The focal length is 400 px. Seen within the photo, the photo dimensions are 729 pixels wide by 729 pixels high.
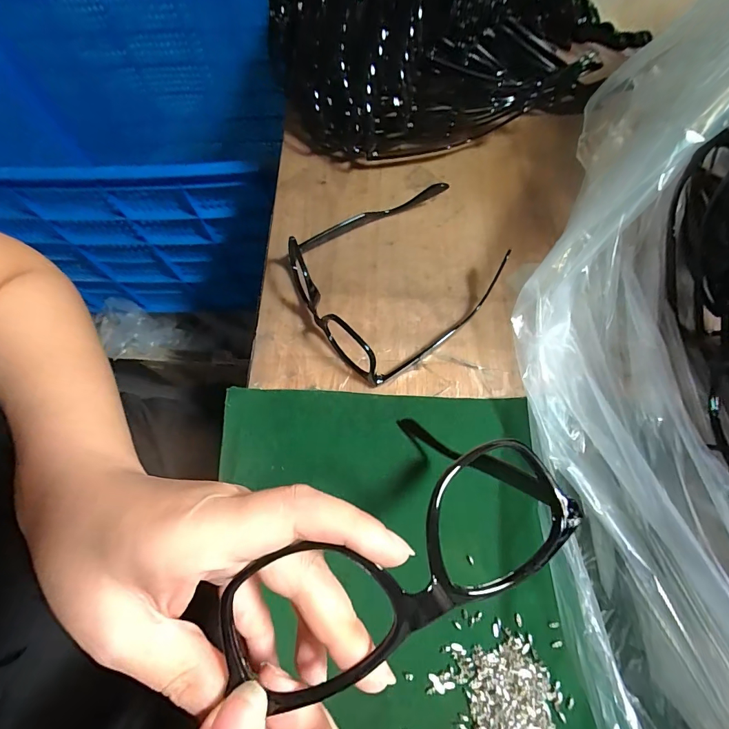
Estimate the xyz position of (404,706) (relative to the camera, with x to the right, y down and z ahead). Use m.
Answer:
(0.023, 0.203, 0.235)

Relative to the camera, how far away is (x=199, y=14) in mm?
669

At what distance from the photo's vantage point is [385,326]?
13.07 inches

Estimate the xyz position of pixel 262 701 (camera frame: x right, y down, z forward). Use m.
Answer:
(-0.032, 0.105, 0.123)

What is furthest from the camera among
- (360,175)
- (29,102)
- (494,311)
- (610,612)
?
(29,102)

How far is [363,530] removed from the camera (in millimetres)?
129

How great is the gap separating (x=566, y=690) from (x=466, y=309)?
26.2 cm

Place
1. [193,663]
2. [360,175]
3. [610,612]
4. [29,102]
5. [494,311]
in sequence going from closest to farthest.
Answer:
1. [193,663]
2. [610,612]
3. [494,311]
4. [360,175]
5. [29,102]

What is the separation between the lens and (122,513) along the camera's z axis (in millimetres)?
134

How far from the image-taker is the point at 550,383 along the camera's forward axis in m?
0.296

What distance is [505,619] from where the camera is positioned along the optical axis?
250 millimetres

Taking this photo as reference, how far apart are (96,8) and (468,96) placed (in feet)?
2.431

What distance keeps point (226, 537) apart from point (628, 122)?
43.2 centimetres

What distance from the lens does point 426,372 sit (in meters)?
0.316

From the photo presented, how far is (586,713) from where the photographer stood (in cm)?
23.3

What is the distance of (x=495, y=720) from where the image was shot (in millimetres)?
229

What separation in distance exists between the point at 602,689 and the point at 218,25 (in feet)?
3.161

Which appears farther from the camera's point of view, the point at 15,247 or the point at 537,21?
the point at 537,21

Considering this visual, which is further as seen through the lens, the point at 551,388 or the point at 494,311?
the point at 494,311

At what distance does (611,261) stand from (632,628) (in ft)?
0.803

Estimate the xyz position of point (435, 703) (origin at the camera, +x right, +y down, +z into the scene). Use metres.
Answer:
(0.042, 0.202, 0.236)

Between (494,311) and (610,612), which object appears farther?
(494,311)

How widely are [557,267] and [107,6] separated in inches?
34.89
